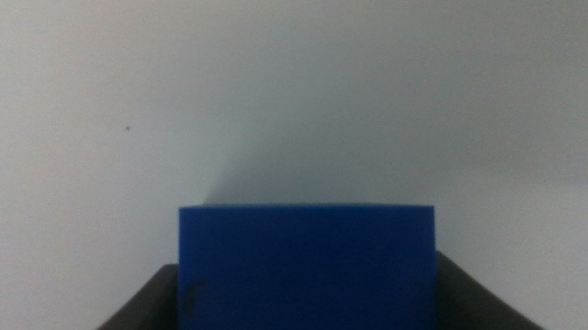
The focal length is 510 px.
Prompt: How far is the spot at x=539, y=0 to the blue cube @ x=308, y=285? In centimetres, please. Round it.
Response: approximately 14 centimetres

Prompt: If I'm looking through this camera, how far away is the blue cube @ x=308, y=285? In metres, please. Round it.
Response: approximately 0.11 metres

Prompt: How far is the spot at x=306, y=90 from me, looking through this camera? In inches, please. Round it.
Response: approximately 7 inches

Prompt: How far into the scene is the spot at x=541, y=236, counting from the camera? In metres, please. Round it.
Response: approximately 0.17 metres

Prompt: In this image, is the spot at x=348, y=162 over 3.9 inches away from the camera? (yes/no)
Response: yes

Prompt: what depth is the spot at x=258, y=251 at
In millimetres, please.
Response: approximately 106 millimetres

